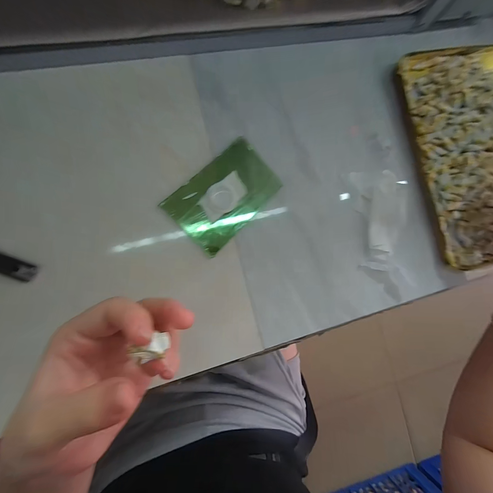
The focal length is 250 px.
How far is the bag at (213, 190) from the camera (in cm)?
23.3
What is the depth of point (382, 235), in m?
0.249
